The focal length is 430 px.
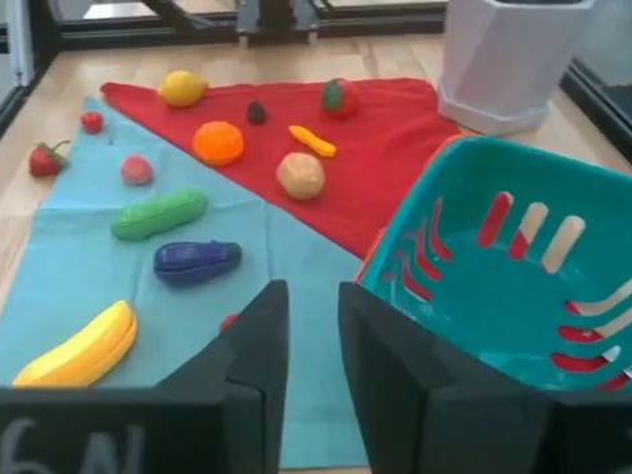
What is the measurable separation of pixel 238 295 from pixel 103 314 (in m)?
0.105

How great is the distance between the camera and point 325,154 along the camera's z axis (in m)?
0.467

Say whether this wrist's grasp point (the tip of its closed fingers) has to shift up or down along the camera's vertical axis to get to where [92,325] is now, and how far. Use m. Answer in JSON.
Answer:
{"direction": "down", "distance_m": 0.046}

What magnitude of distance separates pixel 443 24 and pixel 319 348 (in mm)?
575

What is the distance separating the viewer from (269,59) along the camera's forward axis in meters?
0.619

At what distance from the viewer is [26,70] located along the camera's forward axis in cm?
56.6

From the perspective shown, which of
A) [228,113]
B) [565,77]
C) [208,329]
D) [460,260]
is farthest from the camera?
[565,77]

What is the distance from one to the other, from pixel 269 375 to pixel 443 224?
1.093 ft

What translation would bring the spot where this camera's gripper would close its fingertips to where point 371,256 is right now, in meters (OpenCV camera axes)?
(0.032, -0.007, 0.146)

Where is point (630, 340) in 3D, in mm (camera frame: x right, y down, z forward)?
(201, 67, 292)

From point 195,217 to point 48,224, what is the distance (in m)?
0.147

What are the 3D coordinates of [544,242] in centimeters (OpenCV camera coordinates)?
(19.0, 0.5, 37.5)

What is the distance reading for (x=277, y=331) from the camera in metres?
0.078

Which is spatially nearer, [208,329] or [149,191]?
[208,329]

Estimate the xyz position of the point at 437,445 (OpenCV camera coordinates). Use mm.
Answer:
(17, 29, 61)

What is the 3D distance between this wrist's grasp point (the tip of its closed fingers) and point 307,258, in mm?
265

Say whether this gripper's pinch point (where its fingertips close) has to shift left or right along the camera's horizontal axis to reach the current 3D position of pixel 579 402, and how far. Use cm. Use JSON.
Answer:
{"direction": "right", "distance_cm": 2.2}

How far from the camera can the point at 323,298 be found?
1.146 feet

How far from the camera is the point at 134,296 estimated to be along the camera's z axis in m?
0.342

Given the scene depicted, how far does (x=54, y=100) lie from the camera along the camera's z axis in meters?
0.544

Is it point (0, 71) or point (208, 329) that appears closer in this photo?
point (208, 329)

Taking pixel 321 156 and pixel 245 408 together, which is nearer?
pixel 245 408

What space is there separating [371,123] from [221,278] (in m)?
0.270

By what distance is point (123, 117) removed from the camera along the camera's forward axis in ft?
1.680

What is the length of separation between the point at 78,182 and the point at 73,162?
0.037 m

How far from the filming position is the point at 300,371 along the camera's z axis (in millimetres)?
306

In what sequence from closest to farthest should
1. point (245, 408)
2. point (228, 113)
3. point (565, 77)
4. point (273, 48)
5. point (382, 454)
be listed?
point (245, 408) < point (382, 454) < point (228, 113) < point (565, 77) < point (273, 48)
